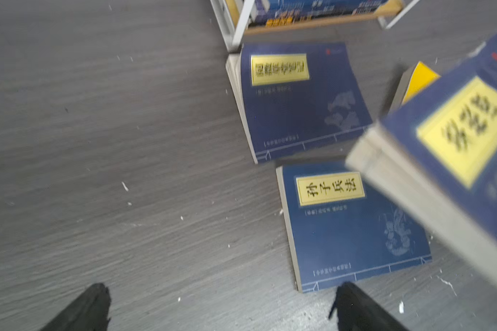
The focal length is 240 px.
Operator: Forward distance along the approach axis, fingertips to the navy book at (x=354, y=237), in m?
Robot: Something like 0.155 meters.
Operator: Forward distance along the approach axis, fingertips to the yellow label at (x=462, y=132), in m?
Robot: Something like 0.052 meters.
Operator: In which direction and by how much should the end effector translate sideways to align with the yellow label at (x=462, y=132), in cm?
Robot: For the yellow label at (x=462, y=132): 12.4 centimeters to the right.
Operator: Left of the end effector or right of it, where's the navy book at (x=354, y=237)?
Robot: Right for the navy book at (x=354, y=237).
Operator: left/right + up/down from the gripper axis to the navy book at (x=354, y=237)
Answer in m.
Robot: The in-plane displacement from the gripper axis to the navy book at (x=354, y=237) amounts to 0.161 meters to the right and 0.118 meters down.
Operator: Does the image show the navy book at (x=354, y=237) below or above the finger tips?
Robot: In the image, the navy book at (x=354, y=237) is above the finger tips.
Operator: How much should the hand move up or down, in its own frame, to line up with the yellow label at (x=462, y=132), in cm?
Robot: For the arm to point straight at the yellow label at (x=462, y=132), its up/down shift in the tool frame is 4.4 centimeters up.
